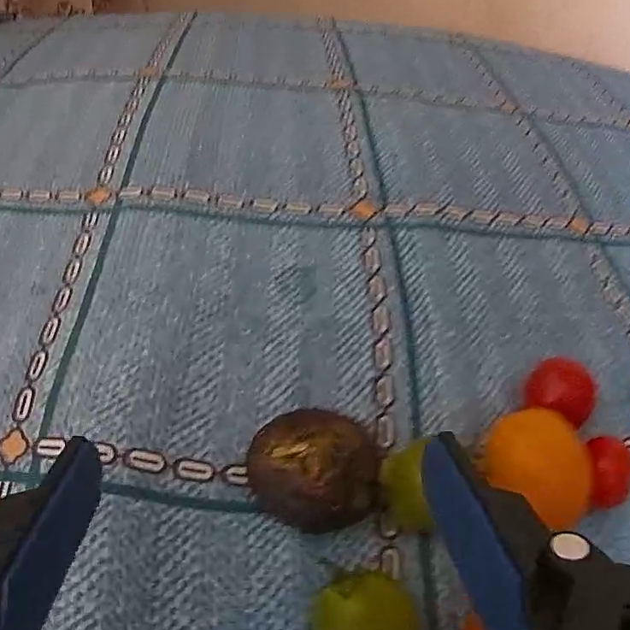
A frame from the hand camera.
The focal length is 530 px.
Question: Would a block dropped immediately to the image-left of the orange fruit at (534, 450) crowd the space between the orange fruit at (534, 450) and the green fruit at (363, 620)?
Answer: yes

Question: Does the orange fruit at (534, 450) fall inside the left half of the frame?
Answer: no

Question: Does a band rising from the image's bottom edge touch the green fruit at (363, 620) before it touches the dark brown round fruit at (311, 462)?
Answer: yes

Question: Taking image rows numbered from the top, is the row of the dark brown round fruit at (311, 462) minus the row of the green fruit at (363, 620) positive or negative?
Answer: negative

